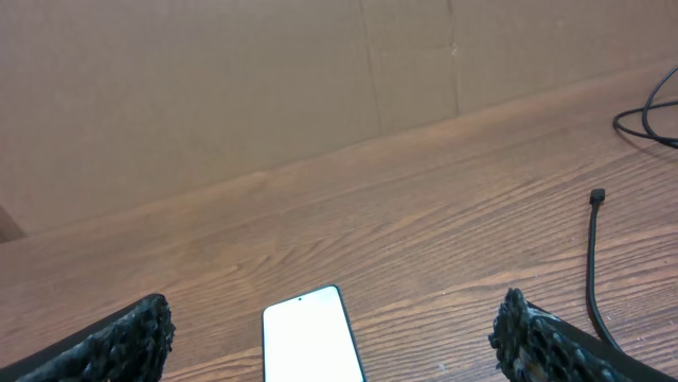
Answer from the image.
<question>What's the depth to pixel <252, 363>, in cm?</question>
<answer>28.5 centimetres.</answer>
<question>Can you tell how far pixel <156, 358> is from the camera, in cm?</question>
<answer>8.9 centimetres.</answer>
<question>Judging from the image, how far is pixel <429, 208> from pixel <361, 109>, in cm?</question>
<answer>26.5 centimetres.</answer>
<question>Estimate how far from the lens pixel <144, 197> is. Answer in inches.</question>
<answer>24.4 inches.</answer>
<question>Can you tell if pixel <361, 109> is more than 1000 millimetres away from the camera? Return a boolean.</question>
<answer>False</answer>
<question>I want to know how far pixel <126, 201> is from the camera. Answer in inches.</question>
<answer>24.3 inches.</answer>
